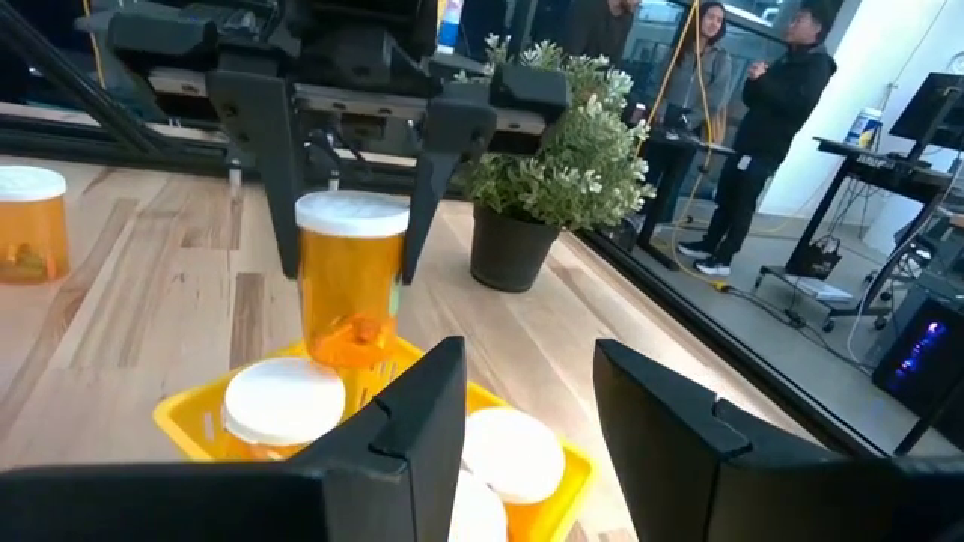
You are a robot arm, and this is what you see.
**Question:** In a 1x2 grid whose cells are indexed by increasing x, which cell contains the yellow basket at 189,411, column 0 or column 1?
**Answer:** Column 0.

**Question:** Taking image rows numbered from the top, is the row of the white cap at 286,392 minus the row of the bottle at 454,39 positive or negative?
**Answer:** Positive.

**Question:** If depth keying removed only the more distant of the bottle at 454,39 and the white cap at 286,392, would the white cap at 286,392 disappear from the picture?
**Answer:** No.

**Question:** Which of the white cap at 286,392 or the bottle at 454,39 could the wrist camera touch with a longer straight move?
**Answer:** The bottle.

